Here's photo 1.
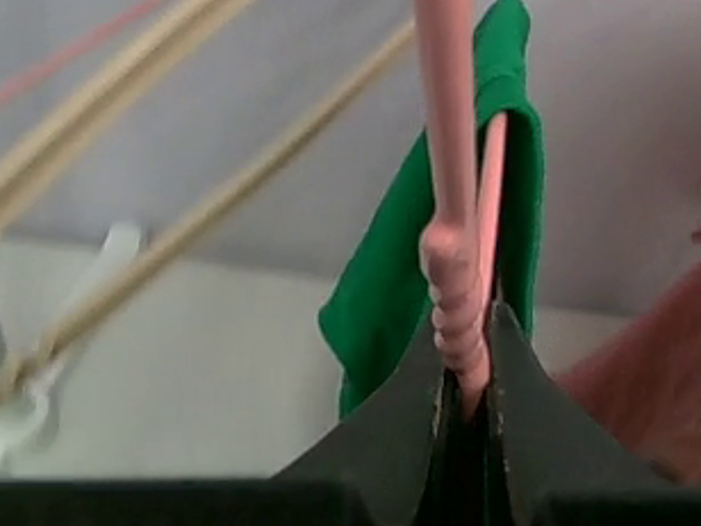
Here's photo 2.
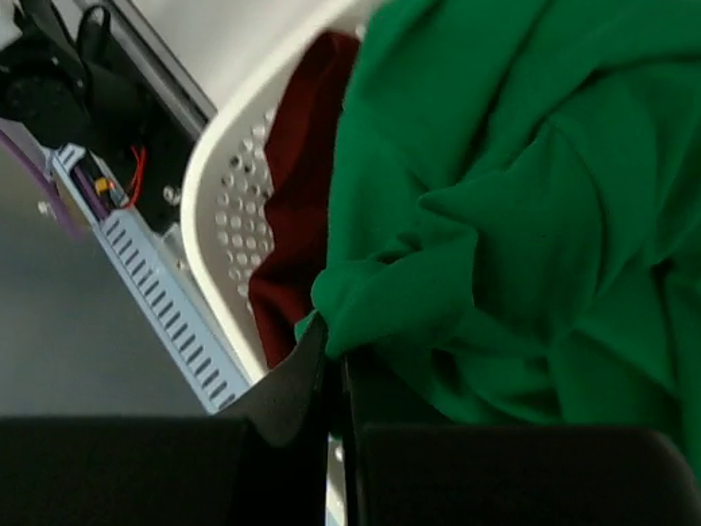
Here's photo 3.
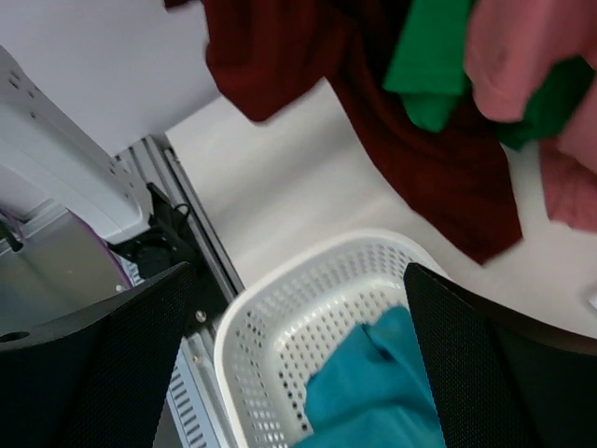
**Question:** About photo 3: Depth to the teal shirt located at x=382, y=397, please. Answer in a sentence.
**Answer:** The camera is separated from the teal shirt located at x=382, y=397 by 0.321 metres.

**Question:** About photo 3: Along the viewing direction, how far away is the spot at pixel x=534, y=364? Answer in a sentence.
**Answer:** In camera coordinates, the spot at pixel x=534, y=364 has a depth of 0.066 metres.

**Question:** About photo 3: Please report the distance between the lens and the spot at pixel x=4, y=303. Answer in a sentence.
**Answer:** By my estimate, the spot at pixel x=4, y=303 is 0.586 metres from the camera.

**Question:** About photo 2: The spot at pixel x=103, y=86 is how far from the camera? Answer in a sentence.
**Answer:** From where the picture was taken, the spot at pixel x=103, y=86 is about 0.367 metres away.

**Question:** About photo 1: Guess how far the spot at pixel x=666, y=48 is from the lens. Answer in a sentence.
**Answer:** The estimated depth of the spot at pixel x=666, y=48 from the camera is 0.576 metres.

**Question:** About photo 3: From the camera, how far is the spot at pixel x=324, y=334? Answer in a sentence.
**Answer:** The camera sees the spot at pixel x=324, y=334 at a depth of 0.426 metres.

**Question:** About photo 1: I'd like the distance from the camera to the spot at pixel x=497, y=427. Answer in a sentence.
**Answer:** The z-distance from the camera to the spot at pixel x=497, y=427 is 0.093 metres.

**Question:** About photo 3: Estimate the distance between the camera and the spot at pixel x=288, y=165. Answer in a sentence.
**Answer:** The distance between the lens and the spot at pixel x=288, y=165 is 0.569 metres.

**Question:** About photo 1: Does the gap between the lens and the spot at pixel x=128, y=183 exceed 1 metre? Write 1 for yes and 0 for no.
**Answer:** 0

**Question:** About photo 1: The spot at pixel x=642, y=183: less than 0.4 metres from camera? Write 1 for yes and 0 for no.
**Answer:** 0

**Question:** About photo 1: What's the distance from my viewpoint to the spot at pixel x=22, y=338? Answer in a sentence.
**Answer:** By my estimate, the spot at pixel x=22, y=338 is 0.744 metres from the camera.

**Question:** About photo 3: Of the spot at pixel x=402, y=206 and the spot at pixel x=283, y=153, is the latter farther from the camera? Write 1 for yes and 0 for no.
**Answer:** 1

